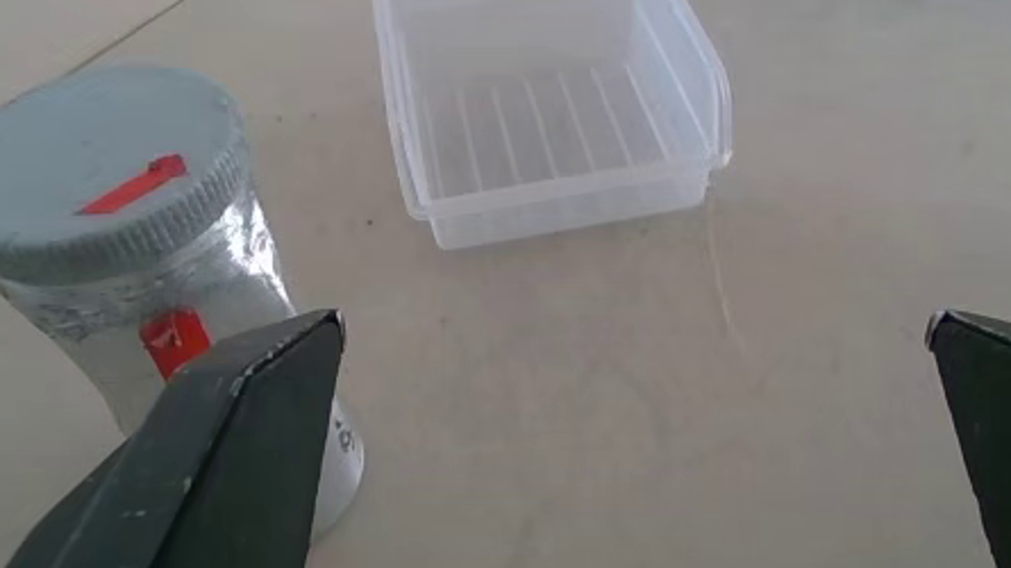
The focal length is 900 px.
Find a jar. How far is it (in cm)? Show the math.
Location: (103, 196)
Edges: (16, 306), (243, 139)
Span in the image = √((243 - 16)² + (306 - 139)²) = 282 px
True span ≈ 4.5 cm
Distance from the camera = focal length · true span / span in the image = 900 · 4.5 / 282 = 14.4 cm
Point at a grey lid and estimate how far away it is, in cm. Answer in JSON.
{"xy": [21, 178], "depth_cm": 14.1}
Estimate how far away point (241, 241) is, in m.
0.16
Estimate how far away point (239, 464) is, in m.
0.07
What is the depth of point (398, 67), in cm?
28.9
